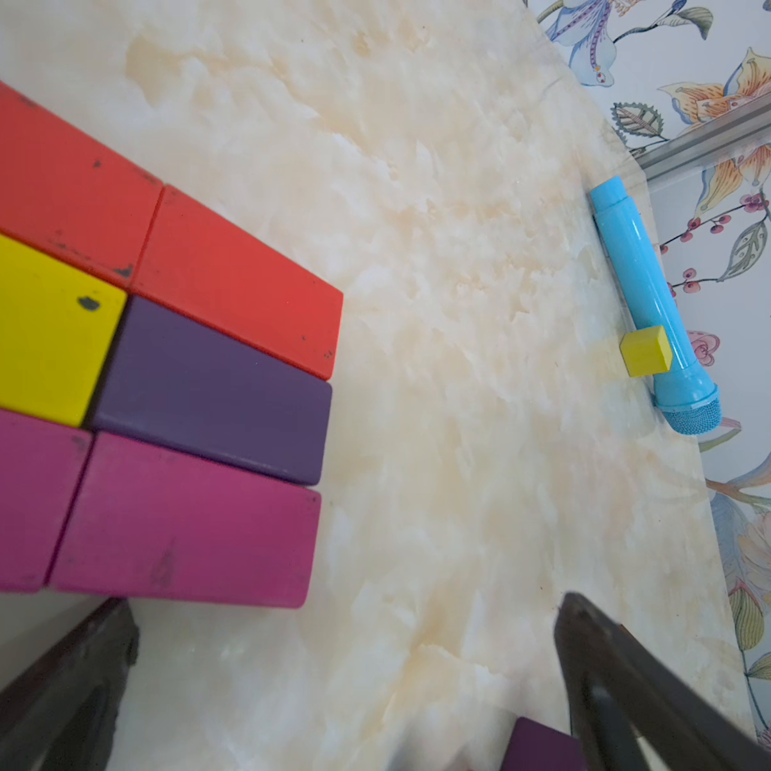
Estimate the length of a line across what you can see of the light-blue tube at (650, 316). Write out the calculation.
True size ≈ 23.0 cm
Edges: (594, 188), (702, 432)
Size in pixels = √((702 - 594)² + (432 - 188)²) = 267 px
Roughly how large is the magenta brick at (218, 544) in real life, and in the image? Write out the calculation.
True size ≈ 5.8 cm
Edges: (73, 508), (311, 568)
Size in pixels = √((311 - 73)² + (568 - 508)²) = 245 px
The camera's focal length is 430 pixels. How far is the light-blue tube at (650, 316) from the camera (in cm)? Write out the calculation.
Distance from the camera = focal length × true size / size in pixels = 430 × 23.0 / 267 = 37.0 cm
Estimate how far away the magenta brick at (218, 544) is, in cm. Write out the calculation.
Distance from the camera = focal length × true size / size in pixels = 430 × 5.8 / 245 = 10.2 cm
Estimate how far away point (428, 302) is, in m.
0.198
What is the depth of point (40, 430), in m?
0.082
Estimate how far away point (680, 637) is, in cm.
35.4
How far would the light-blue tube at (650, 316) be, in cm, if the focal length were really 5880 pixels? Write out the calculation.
Distance from the camera = focal length × true size / size in pixels = 5880 × 23.0 / 267 = 506.5 cm
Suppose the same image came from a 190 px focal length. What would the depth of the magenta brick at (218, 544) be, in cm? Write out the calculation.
Distance from the camera = focal length × true size / size in pixels = 190 × 5.8 / 245 = 4.5 cm
